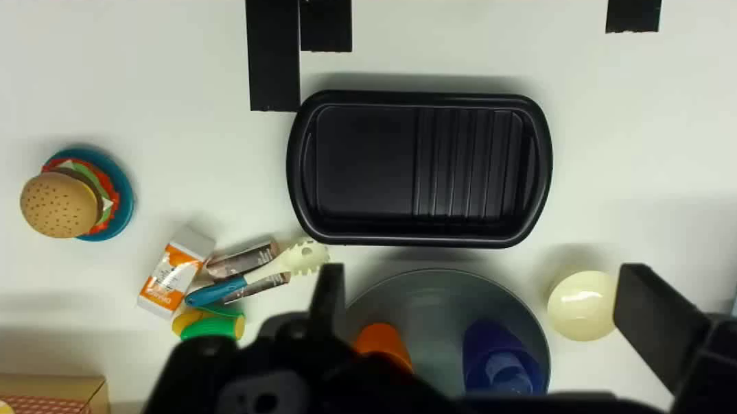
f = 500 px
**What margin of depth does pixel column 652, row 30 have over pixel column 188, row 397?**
about 38.1 cm

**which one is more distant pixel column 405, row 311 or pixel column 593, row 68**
pixel column 405, row 311

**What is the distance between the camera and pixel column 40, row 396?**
about 54.5 cm

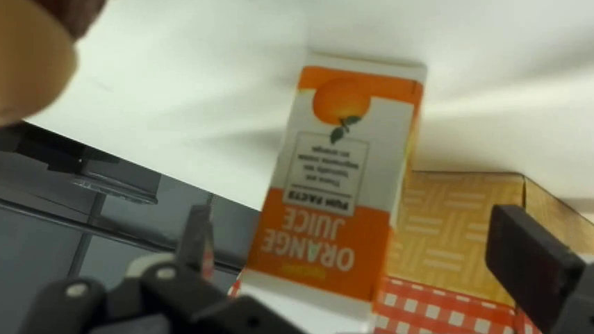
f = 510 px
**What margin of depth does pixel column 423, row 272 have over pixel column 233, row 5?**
about 8.5 cm

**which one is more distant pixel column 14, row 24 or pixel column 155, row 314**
pixel column 155, row 314

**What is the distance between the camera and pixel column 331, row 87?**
about 16.3 cm

